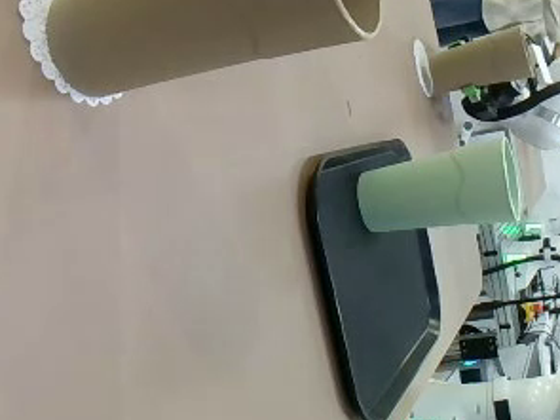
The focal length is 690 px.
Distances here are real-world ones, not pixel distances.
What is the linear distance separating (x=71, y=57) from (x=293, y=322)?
286 mm

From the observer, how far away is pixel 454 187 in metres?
0.65

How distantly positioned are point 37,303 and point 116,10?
14.3 cm

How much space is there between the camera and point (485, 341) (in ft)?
9.09

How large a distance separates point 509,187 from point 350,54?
9.63 inches

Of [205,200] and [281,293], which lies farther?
[281,293]

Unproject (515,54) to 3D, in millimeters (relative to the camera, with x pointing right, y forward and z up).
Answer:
(360, 1014, 249)

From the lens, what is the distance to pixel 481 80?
1.06 meters

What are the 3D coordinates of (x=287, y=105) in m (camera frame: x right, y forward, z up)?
(0.005, 0.594, 0.091)

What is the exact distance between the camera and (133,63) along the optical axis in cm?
33.4

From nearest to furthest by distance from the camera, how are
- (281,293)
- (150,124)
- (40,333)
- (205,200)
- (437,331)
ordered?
1. (40,333)
2. (150,124)
3. (205,200)
4. (281,293)
5. (437,331)

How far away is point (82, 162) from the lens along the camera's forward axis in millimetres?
357

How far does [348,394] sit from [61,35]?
1.358 feet

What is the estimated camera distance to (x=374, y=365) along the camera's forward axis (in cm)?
66.8

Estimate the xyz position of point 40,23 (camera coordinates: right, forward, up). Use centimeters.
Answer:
(-12.6, 33.9, 9.8)

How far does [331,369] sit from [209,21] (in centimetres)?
37.1

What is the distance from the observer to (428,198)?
669mm

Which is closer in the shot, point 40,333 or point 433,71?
point 40,333

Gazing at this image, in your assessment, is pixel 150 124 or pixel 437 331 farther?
pixel 437 331

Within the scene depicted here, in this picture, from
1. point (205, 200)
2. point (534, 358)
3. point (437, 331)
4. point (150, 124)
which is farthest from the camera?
point (534, 358)

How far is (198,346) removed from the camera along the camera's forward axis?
0.42 m

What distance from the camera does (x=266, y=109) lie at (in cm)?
55.9

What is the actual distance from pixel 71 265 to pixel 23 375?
2.54 inches
